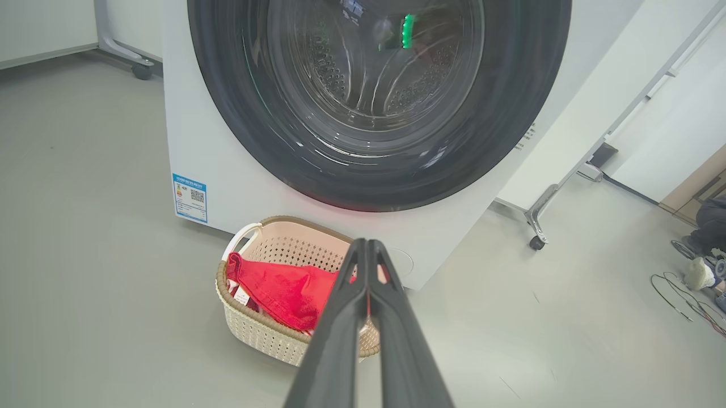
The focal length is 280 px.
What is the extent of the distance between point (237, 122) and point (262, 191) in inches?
5.76

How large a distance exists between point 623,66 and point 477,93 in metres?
0.930

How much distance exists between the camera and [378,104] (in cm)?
47.6

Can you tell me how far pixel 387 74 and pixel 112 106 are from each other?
80.3 cm

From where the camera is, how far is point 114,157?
2.044 feet

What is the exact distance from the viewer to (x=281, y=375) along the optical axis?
0.471 meters

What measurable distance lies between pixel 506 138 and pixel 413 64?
185mm

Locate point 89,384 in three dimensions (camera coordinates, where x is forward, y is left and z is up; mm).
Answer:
(347, 371, -227)

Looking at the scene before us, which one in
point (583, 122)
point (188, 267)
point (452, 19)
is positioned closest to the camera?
point (452, 19)

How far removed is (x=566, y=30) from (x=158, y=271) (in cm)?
72.9

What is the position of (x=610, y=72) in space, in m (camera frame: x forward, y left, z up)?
(0.908, -0.846, 0.497)

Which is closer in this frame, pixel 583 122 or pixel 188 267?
pixel 188 267

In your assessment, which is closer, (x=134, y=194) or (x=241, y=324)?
(x=241, y=324)

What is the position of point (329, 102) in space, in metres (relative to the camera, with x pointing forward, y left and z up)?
(0.477, 0.059, 0.198)

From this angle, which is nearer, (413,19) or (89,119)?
(413,19)

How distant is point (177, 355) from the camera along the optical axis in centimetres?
42.2

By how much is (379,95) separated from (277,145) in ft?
0.633

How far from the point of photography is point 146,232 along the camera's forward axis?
537mm

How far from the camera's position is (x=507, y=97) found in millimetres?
383

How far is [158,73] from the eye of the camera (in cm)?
93.2

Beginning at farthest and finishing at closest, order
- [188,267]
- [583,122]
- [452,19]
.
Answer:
[583,122] > [188,267] > [452,19]

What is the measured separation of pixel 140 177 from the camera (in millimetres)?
621

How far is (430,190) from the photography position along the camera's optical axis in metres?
0.466
